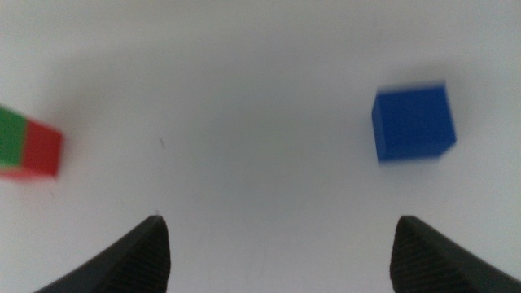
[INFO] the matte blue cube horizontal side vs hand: right
